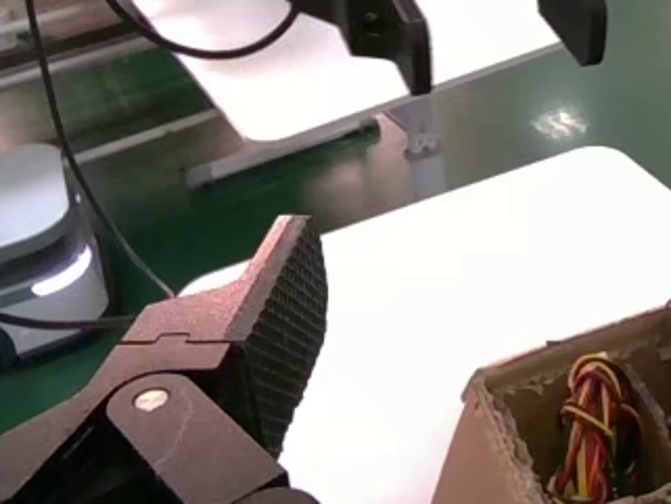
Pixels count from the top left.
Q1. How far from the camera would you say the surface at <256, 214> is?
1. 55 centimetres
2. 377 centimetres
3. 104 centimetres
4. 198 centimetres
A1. 4. 198 centimetres

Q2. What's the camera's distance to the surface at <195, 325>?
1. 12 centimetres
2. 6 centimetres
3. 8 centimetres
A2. 1. 12 centimetres

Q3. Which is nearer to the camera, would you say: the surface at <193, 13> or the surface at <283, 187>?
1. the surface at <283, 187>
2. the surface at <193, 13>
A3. 2. the surface at <193, 13>

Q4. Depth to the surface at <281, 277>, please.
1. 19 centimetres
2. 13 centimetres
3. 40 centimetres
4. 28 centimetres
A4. 2. 13 centimetres

